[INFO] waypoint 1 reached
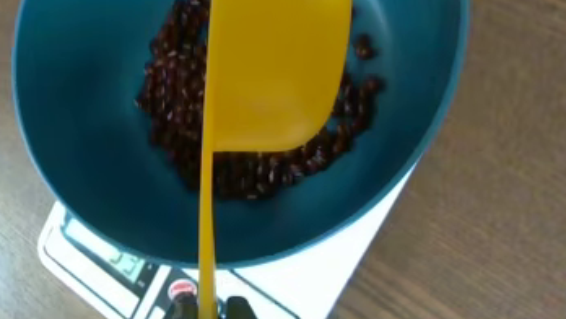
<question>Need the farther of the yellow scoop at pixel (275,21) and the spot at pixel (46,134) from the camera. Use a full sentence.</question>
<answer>From the camera's viewpoint, the farther of the yellow scoop at pixel (275,21) and the spot at pixel (46,134) is the spot at pixel (46,134).</answer>
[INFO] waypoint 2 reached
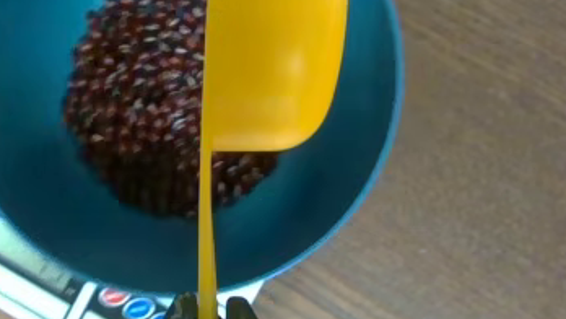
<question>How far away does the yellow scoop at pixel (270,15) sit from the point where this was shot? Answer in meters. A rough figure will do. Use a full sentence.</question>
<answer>The distance from the camera to the yellow scoop at pixel (270,15) is 0.11 m.</answer>
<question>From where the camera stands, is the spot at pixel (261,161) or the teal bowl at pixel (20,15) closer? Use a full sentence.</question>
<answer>Of the two, the spot at pixel (261,161) and the teal bowl at pixel (20,15), the one nearest the camera is the teal bowl at pixel (20,15).</answer>
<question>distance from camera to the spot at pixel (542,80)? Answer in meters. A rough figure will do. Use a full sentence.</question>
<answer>The scene depth at the spot at pixel (542,80) is 0.31 m.</answer>
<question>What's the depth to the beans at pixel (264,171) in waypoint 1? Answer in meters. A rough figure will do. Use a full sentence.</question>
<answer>The camera sees the beans at pixel (264,171) in waypoint 1 at a depth of 0.23 m.</answer>
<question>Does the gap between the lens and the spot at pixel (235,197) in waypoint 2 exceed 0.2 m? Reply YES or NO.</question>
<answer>YES</answer>
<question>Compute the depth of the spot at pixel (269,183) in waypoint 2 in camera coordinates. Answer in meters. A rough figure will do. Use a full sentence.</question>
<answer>Relative to the camera, the spot at pixel (269,183) in waypoint 2 sits at a depth of 0.26 m.</answer>
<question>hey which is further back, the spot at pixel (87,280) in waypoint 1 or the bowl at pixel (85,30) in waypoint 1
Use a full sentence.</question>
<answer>Comparing the bowl at pixel (85,30) in waypoint 1 and the spot at pixel (87,280) in waypoint 1, the more distant object is the spot at pixel (87,280) in waypoint 1.</answer>
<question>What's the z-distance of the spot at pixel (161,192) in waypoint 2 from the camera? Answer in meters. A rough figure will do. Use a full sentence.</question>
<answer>From the lens, the spot at pixel (161,192) in waypoint 2 is about 0.25 m away.</answer>
